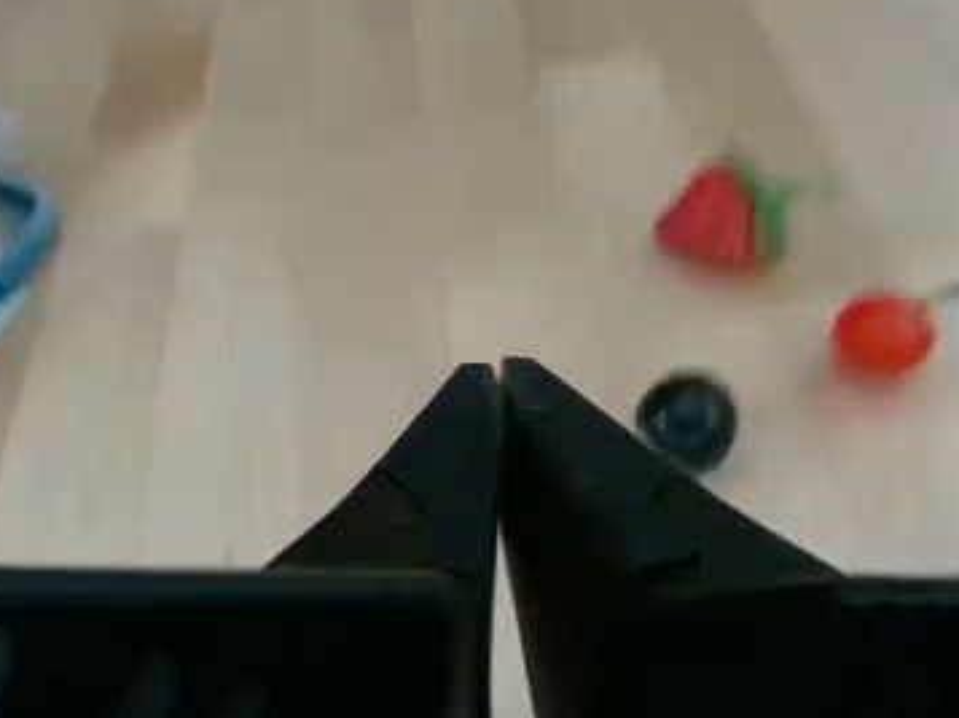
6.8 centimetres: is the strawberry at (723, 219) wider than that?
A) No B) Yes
A
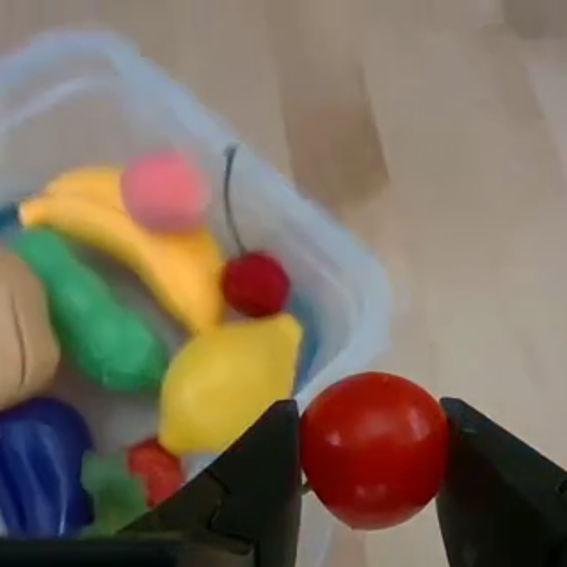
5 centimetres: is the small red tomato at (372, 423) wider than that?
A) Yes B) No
B
